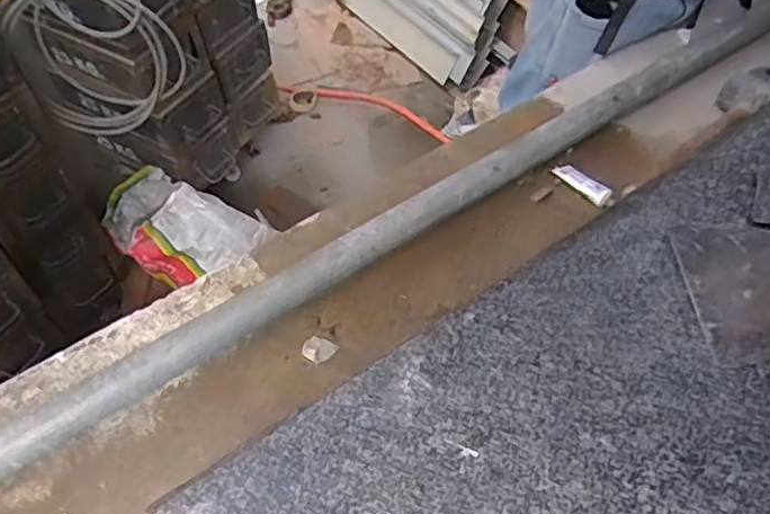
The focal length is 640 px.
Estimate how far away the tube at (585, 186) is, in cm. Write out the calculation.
Edges: (556, 166), (611, 203)
True span ≈ 9.8 cm
Span in the image = √((611 − 556)² + (203 − 166)²) = 66 px
Distance = focal length × true span ÷ span in the image = 640 × 9.8 ÷ 66 = 95.0 cm
